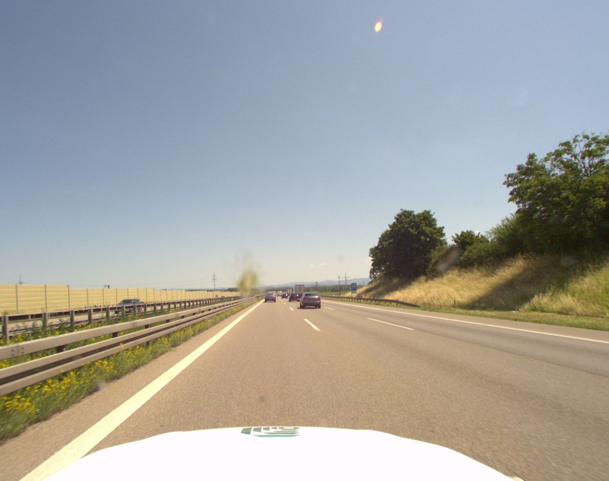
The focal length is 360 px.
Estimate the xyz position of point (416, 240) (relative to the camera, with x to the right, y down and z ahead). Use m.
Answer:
(15.75, 0.30, 54.24)

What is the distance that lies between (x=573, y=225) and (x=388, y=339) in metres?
23.9

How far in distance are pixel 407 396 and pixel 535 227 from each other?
2909cm

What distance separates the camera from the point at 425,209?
2275 inches

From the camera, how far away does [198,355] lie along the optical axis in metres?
8.20

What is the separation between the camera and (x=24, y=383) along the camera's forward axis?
3.86 m

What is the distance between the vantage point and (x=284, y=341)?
423 inches

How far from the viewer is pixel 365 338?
38.0 ft

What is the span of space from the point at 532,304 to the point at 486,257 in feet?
59.9

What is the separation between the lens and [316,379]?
5.94 m

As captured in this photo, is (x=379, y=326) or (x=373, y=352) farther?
(x=379, y=326)

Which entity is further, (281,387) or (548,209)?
(548,209)

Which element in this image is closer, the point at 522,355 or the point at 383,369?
the point at 383,369

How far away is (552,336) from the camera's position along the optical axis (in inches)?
477

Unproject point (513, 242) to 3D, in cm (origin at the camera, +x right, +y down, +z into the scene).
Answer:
(1982, 44, 3723)

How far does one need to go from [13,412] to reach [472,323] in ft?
56.3

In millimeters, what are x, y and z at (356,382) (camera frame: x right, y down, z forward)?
(858, 2365, 5901)

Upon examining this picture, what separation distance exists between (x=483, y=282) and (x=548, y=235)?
9.04 metres

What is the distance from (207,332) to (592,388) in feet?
36.8

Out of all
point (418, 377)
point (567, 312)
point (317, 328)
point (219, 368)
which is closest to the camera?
point (418, 377)

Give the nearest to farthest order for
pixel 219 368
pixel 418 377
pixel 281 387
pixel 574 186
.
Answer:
1. pixel 281 387
2. pixel 418 377
3. pixel 219 368
4. pixel 574 186

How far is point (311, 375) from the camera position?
6204 mm

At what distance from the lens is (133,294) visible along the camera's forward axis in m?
67.2
